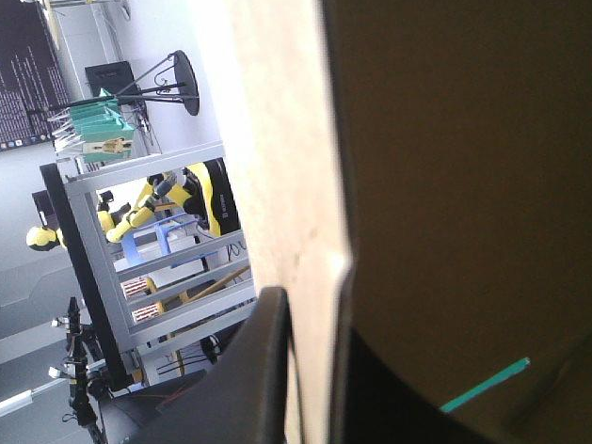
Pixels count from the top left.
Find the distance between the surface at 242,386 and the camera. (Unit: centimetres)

7.5 cm

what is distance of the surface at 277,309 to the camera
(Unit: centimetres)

10.2 cm

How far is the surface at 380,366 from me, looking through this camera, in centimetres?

8.2 cm

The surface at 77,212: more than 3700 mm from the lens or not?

no

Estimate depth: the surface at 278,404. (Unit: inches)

2.9 in

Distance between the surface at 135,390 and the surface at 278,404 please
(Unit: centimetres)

208.9 cm

